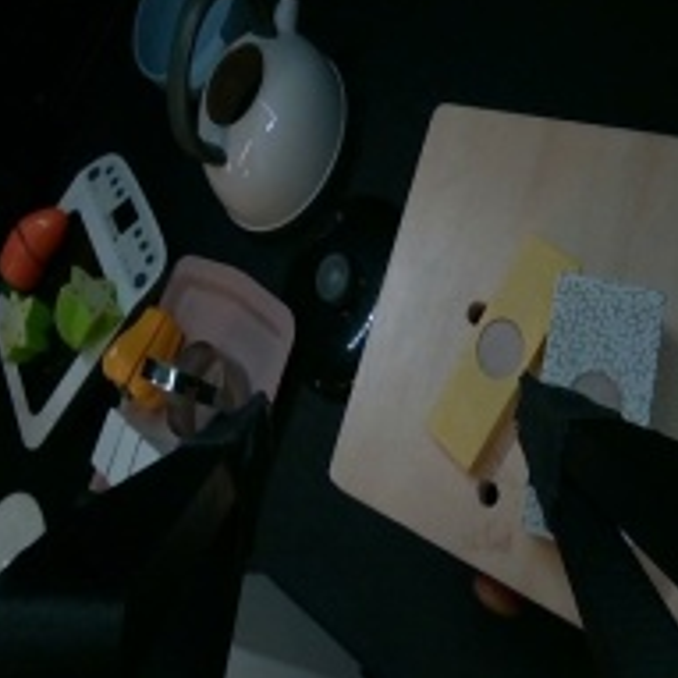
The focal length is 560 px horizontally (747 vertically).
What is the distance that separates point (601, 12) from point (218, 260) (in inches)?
12.49

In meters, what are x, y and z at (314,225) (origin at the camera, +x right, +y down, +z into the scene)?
(-0.019, -0.065, 0.429)

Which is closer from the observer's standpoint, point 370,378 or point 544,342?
point 544,342

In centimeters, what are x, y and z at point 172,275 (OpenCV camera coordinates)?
(-14.1, -4.0, 48.1)

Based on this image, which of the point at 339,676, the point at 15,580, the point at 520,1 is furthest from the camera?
the point at 520,1

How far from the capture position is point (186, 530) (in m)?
0.091

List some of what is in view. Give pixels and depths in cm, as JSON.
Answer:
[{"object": "yellow slab", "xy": [498, 356], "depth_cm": 21.9}]

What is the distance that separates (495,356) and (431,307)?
0.040m

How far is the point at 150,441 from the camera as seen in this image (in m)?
0.411

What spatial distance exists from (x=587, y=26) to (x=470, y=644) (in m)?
0.303

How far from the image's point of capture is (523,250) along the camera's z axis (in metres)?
0.223

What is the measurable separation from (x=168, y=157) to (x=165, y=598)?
1.630ft

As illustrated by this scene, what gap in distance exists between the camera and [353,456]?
0.250 meters

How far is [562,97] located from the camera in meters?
0.358

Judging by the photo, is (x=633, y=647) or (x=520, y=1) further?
(x=520, y=1)

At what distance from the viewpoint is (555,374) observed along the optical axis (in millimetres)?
187

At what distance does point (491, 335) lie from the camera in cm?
22.2

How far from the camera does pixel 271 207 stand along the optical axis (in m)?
0.422
